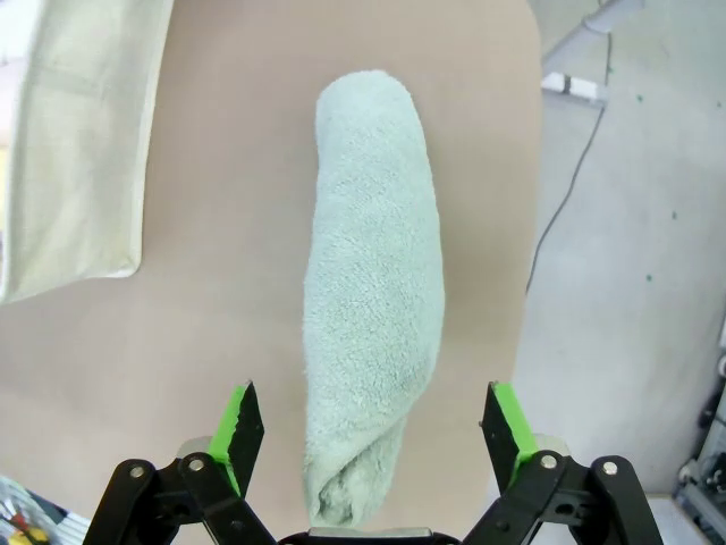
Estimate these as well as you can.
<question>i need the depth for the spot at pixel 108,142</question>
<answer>24.2 centimeters.</answer>
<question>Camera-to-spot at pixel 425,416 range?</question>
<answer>32.0 centimeters.</answer>
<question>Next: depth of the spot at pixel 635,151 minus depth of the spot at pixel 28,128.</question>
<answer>92.6 centimeters.</answer>
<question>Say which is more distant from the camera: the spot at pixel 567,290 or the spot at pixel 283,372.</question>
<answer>The spot at pixel 567,290.</answer>
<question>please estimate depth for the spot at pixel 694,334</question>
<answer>117.0 centimeters.</answer>
